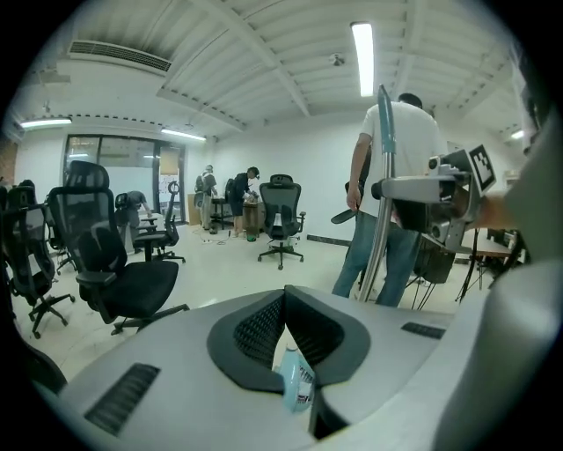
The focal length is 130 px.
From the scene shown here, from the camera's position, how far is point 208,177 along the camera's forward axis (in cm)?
296.5

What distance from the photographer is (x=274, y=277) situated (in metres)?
1.488

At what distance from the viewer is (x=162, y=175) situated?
295.6cm

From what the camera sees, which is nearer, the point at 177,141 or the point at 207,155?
the point at 177,141

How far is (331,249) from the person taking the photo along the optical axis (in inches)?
91.15

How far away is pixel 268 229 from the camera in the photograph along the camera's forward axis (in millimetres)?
1684

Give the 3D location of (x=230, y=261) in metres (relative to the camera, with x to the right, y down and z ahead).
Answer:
(-0.771, 0.574, 1.822)

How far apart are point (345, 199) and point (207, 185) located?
3.152 meters

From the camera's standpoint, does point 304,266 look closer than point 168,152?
Yes

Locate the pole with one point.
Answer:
[382,227]

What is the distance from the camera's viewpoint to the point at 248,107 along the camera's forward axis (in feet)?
7.572

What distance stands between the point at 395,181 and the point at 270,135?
3429 millimetres

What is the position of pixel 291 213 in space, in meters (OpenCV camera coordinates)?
(0.112, -0.107, 1.674)

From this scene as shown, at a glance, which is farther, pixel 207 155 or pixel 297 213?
pixel 207 155

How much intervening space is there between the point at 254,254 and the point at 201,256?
33.88 inches

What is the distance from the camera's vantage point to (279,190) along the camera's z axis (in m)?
1.581

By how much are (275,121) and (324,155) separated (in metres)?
1.526

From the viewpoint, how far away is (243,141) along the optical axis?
10.567ft
